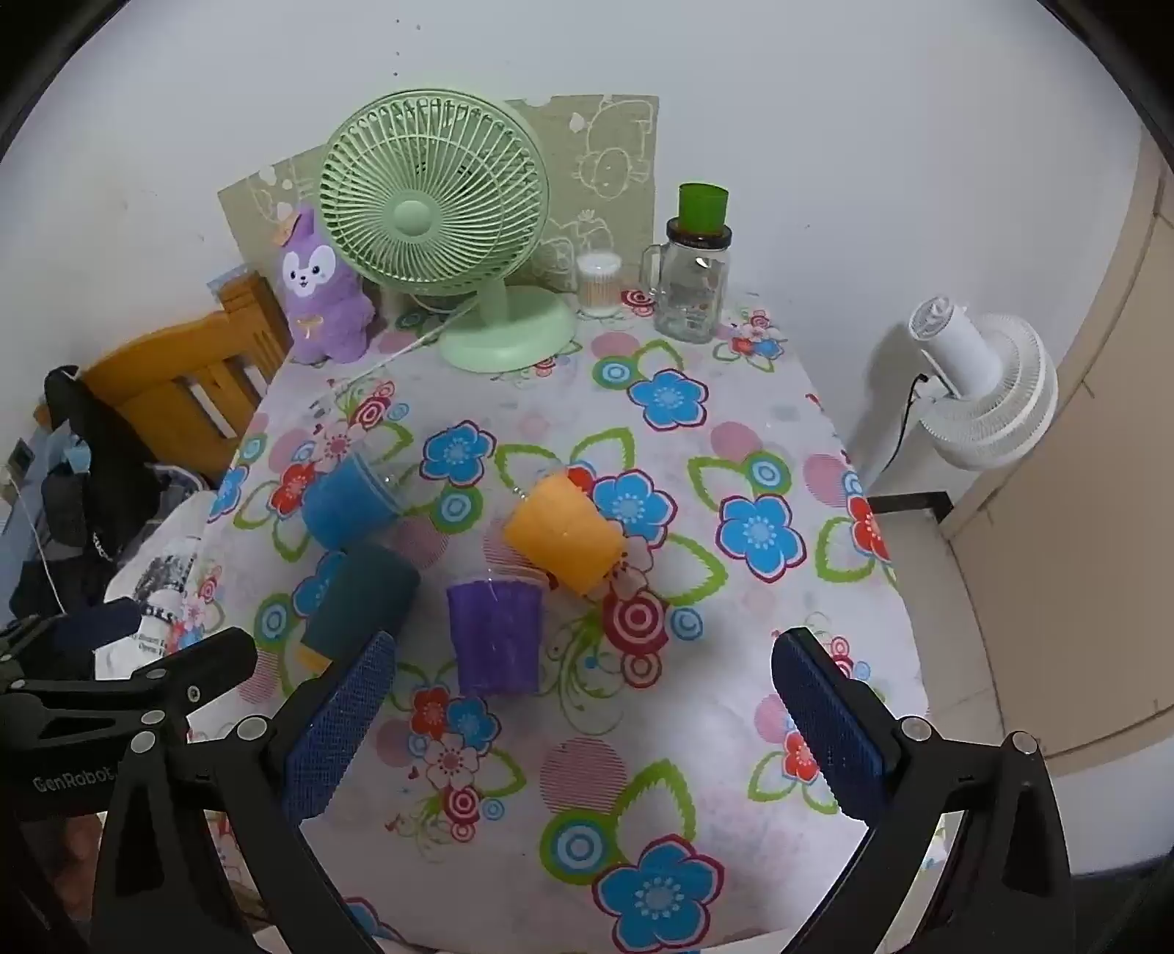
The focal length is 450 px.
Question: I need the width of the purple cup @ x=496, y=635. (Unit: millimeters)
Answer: That'd be about 59 millimeters.

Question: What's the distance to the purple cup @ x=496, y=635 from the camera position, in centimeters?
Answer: About 26.7 centimeters.

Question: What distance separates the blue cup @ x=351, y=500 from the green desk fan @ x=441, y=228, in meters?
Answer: Approximately 0.239 meters.

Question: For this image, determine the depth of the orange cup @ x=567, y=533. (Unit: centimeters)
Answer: 31.0 centimeters or so.

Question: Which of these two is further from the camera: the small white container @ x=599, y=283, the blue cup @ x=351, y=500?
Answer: That would be the small white container.

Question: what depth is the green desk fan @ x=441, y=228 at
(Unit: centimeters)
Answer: 31.2 centimeters or so.

